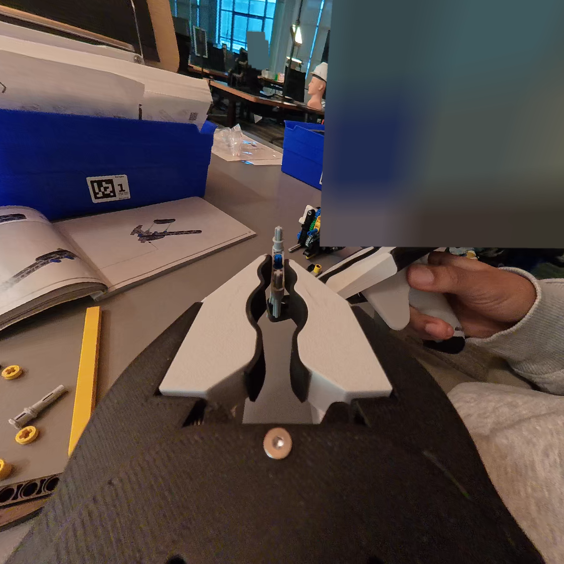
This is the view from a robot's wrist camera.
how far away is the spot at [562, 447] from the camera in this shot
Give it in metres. 0.118
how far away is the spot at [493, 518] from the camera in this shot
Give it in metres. 0.043
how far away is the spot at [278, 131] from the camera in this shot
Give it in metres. 4.315
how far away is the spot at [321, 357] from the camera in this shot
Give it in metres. 0.074
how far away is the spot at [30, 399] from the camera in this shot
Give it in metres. 0.136
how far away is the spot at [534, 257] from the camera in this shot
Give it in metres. 1.587
